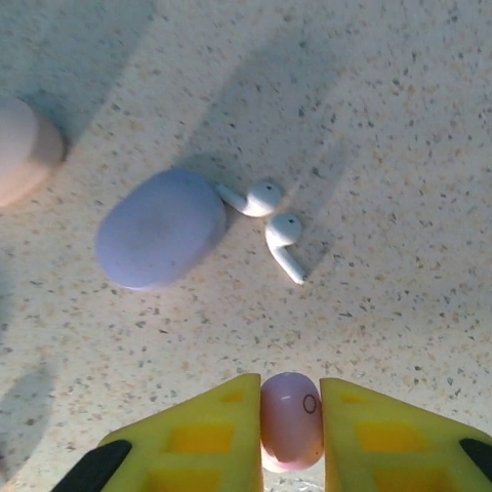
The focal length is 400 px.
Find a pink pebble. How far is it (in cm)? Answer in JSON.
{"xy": [291, 409], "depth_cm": 8.7}
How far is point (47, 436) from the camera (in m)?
0.188
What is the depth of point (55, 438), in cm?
18.8
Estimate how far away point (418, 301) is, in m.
0.177
